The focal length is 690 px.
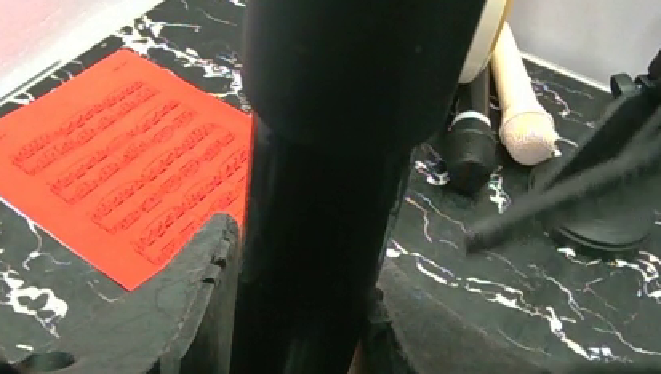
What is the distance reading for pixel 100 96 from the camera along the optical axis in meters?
0.637

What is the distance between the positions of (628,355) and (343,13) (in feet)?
1.722

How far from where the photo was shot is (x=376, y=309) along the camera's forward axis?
0.319ft

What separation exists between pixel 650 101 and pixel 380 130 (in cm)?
14.1

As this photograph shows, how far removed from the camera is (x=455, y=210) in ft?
1.984

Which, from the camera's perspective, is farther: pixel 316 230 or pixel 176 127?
pixel 176 127

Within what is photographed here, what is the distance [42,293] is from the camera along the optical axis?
1.594ft

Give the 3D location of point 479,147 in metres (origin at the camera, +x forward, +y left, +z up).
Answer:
(0.603, -0.128, 0.035)

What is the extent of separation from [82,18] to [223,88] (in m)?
0.166

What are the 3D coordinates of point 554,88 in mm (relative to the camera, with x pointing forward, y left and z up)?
(752, -241, 107)

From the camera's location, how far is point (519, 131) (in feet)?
2.074

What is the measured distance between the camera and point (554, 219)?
6.21 inches

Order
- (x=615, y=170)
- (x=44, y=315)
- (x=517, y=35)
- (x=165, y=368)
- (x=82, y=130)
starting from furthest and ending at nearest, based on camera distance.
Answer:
(x=517, y=35), (x=82, y=130), (x=44, y=315), (x=615, y=170), (x=165, y=368)

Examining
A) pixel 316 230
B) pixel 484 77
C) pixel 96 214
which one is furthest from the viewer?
pixel 484 77

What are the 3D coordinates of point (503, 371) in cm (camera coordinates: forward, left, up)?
(7.2, -1.7, -1.9)

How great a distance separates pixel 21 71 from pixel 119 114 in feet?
0.354

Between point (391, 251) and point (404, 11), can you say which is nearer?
point (404, 11)

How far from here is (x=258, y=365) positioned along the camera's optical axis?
0.367ft

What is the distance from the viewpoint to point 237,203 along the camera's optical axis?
1.877ft

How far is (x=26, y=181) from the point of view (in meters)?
0.553

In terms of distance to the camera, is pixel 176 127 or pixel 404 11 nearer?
pixel 404 11

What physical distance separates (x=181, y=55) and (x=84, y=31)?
102 millimetres

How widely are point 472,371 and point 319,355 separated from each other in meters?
0.040
